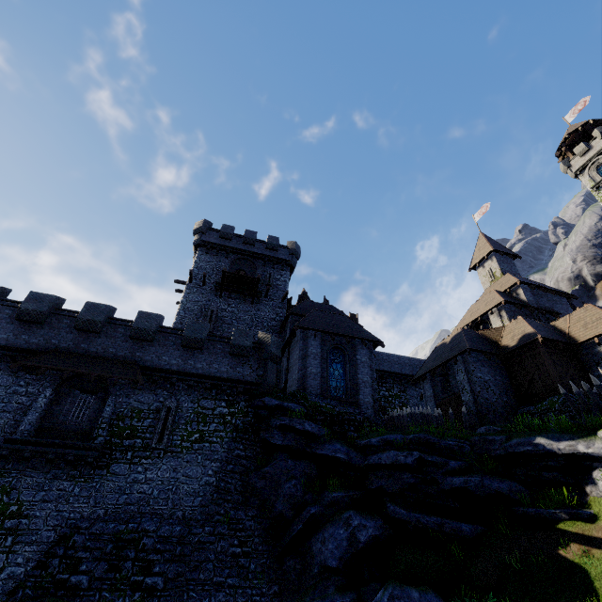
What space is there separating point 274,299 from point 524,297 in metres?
23.9

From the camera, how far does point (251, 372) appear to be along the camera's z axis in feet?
63.7

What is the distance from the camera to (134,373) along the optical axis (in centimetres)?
1686

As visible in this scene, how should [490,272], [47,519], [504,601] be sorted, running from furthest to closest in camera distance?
[490,272] → [47,519] → [504,601]

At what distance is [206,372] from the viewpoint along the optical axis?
61.1 feet

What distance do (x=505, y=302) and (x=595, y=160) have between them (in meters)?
35.6

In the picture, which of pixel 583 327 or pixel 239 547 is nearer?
pixel 239 547

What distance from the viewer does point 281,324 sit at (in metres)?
27.0

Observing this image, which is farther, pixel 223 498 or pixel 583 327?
pixel 583 327

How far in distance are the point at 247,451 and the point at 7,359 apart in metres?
14.0

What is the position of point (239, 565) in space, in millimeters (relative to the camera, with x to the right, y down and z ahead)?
(-2874, 12350, 14039)

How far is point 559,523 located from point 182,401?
713 inches

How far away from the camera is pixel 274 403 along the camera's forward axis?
1781 cm

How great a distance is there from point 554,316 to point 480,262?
12.7m

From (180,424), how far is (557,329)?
27.4m

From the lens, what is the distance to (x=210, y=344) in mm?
19641

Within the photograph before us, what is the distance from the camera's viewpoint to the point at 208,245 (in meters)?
31.3

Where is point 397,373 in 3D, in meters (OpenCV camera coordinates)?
(11.93, 9.02, 37.25)

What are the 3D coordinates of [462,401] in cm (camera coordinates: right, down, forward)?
(1158, 719, 2161)

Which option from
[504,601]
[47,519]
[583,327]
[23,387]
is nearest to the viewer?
[504,601]

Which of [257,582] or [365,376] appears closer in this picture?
[257,582]

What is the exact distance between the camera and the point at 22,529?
1313 cm

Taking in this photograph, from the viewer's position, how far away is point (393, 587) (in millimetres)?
9883
